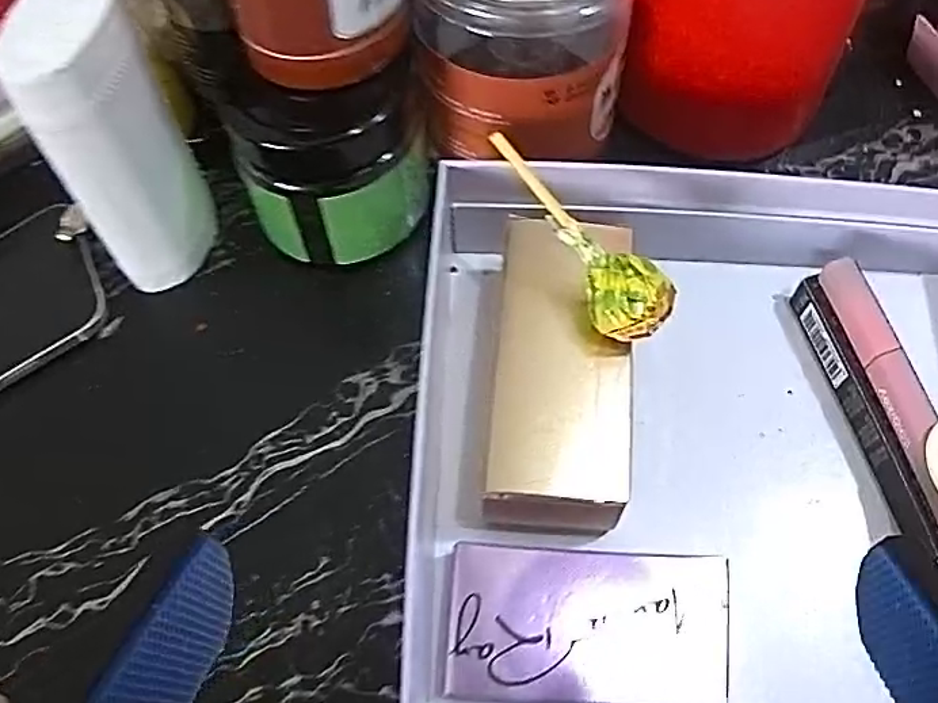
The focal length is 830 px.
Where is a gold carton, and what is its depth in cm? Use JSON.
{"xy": [563, 389], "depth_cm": 25.6}
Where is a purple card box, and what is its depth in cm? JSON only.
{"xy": [591, 629], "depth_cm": 24.2}
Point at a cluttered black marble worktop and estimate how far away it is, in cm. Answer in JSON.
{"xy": [159, 469], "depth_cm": 27.8}
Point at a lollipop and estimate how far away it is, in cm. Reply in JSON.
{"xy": [629, 301], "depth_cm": 24.7}
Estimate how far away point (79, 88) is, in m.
0.21
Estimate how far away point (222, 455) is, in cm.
28.2
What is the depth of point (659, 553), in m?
0.27
